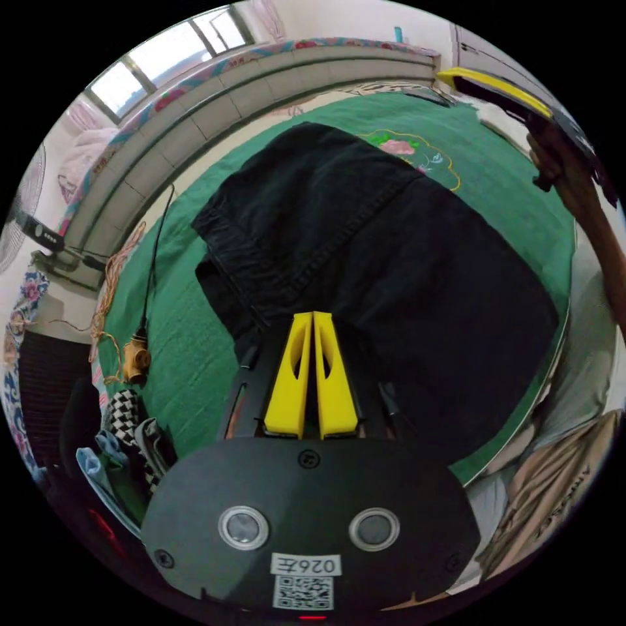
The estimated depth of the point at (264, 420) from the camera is 0.062 m.
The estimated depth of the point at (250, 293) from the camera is 0.189 m.
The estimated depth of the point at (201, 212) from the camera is 0.220 m.
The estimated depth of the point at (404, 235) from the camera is 0.183 m.
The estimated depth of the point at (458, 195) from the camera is 0.177 m.
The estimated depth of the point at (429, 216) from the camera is 0.177 m.
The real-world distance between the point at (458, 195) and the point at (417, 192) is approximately 0.073 m.
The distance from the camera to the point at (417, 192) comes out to 0.183 m.
